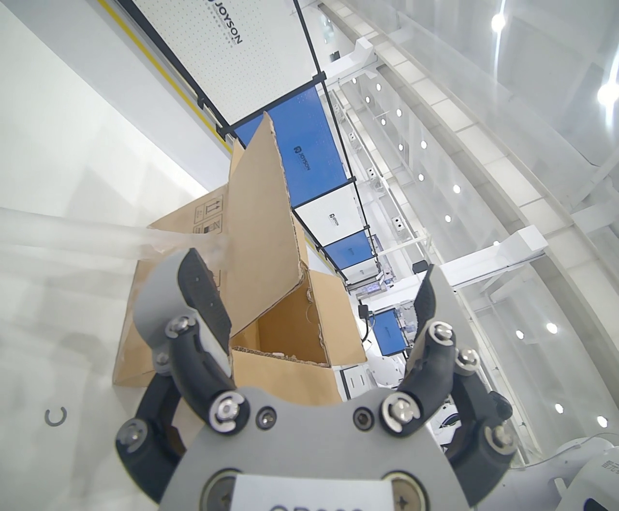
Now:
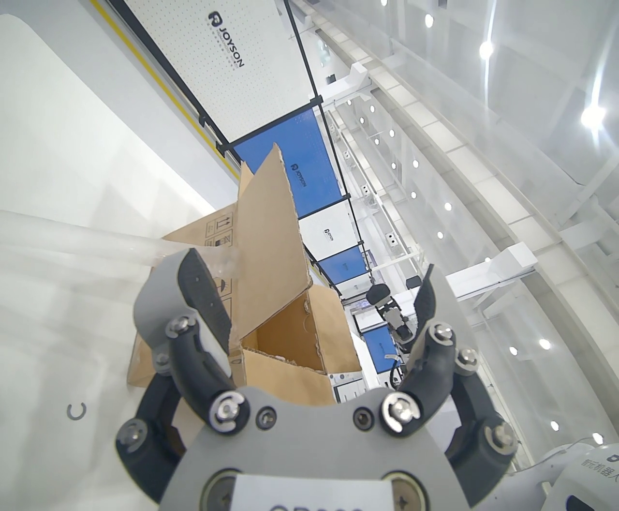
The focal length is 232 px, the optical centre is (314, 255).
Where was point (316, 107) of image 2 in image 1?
[319, 85]
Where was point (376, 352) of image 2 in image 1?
[382, 335]
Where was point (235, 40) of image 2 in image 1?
[232, 15]
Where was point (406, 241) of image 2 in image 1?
[413, 225]
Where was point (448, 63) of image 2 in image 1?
[458, 37]
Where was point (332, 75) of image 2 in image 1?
[336, 52]
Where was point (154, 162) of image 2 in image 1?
[141, 143]
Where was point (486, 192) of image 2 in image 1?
[497, 174]
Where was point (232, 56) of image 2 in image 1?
[229, 32]
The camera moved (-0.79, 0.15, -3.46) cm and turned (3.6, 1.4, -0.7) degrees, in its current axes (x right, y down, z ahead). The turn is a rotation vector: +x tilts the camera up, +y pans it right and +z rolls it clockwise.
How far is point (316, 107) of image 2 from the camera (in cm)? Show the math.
In image 1: (319, 85)
Lens distortion: small
Without the rotation = (319, 85) rotated by (-3.6, -1.4, 0.7) degrees = (315, 107)
Shift in x = 315 − 316 = -1 px, too small to triangulate
Depth by eye ≈ 231.7 cm
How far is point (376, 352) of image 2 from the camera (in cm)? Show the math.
In image 1: (382, 335)
Lens distortion: small
Without the rotation = (382, 335) rotated by (-3.6, -1.4, 0.7) degrees = (376, 352)
Shift in x = 376 − 376 = 0 px, too small to triangulate
Depth by eye ≈ 605.7 cm
